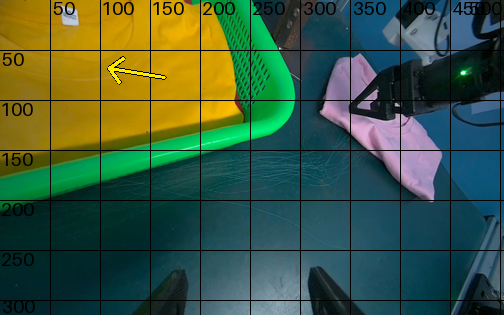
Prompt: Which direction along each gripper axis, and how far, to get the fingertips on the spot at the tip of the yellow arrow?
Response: Using the gripper's own axes, the move from the fingertips to the spot at the tip of the yellow arrow is 15.6cm left, 8.7cm up and 15.6cm forward.

